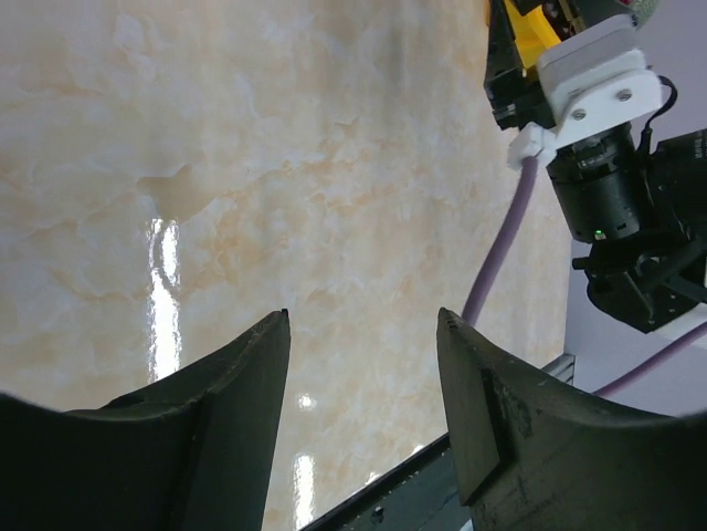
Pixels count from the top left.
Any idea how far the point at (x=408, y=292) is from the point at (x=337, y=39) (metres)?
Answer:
Around 0.221 metres.
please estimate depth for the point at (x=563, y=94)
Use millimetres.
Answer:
Around 200 millimetres.
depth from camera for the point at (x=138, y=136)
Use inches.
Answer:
Around 8.4 inches.
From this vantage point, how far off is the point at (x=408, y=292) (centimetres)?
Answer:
Around 40.8 centimetres.
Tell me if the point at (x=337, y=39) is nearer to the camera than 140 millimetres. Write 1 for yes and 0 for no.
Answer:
0
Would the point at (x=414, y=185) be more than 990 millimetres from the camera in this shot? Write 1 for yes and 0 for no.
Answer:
0
